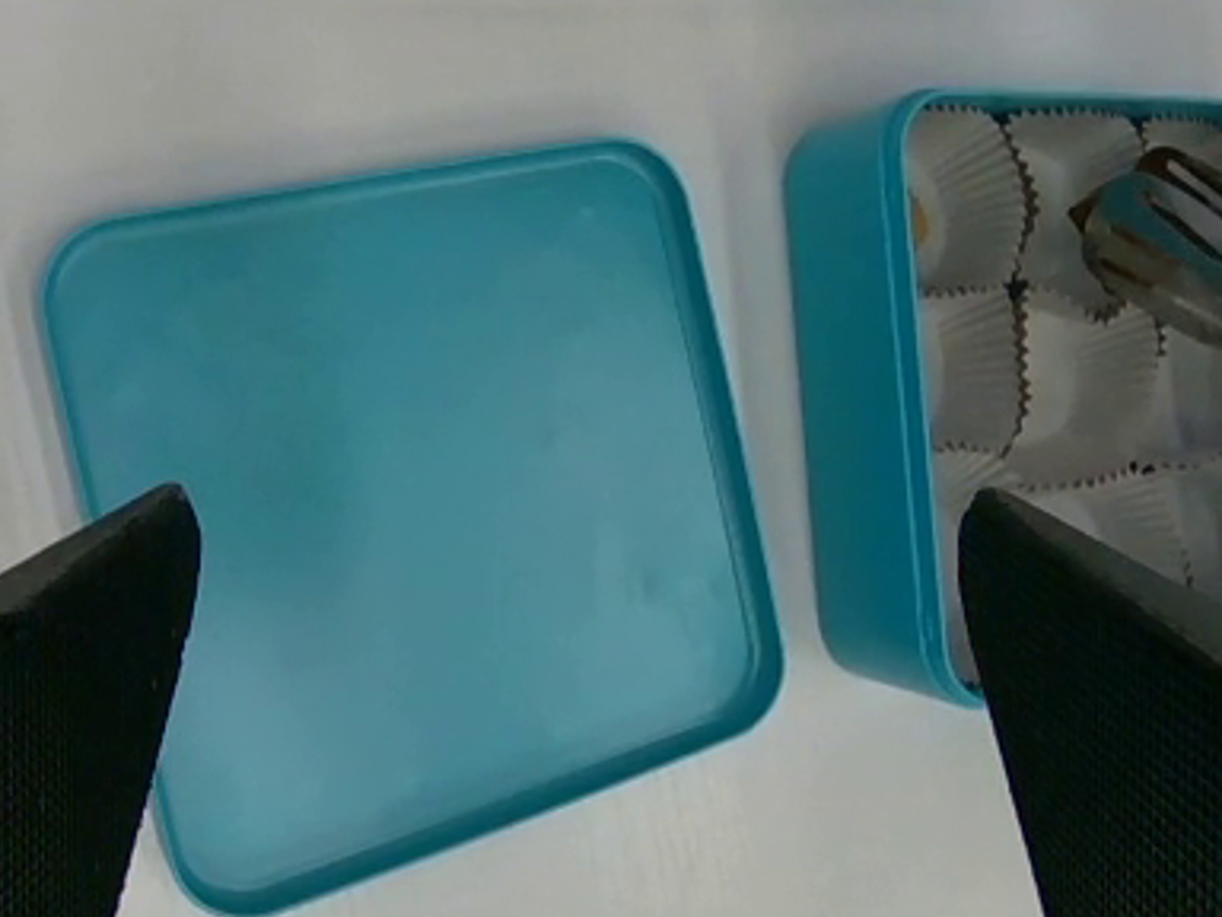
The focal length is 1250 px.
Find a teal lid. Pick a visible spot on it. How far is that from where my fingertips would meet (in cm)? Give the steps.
Where the fingertips would meet: pixel (576, 520), depth ≈ 14.9 cm
Teal lid: pixel (412, 488), depth ≈ 35.3 cm
Ahead = object depth − fingertip depth = 35.3 − 14.9 = 20.4 cm
Right of the fingertips ≈ -5.1 cm
Down from the fingertips ≈ 1.6 cm
Straight-line distance = √(ahead² + right² + down²) = √(20.4² + (-5.1)² + 1.6²) = 21.1 cm
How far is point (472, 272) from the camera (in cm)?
36.3
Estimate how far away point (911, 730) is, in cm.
41.9
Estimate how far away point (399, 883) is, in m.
0.346
